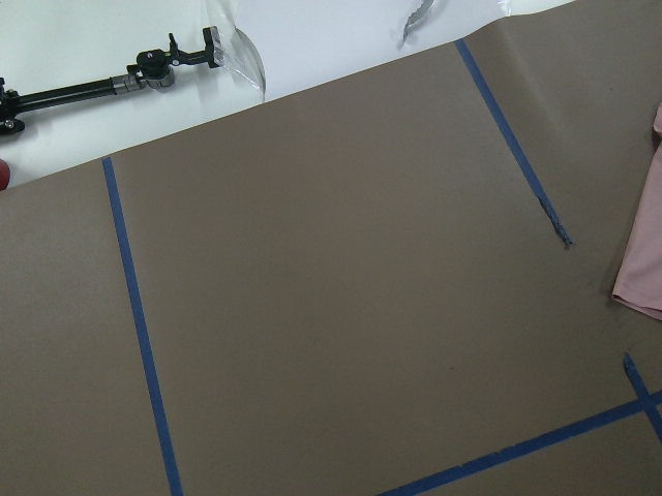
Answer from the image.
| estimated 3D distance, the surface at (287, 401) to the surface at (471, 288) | 20 cm |
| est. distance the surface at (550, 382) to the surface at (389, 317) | 15 cm |
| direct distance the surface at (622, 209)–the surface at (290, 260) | 32 cm |
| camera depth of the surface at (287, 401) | 43 cm |
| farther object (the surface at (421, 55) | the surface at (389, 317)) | The surface at (421, 55) |
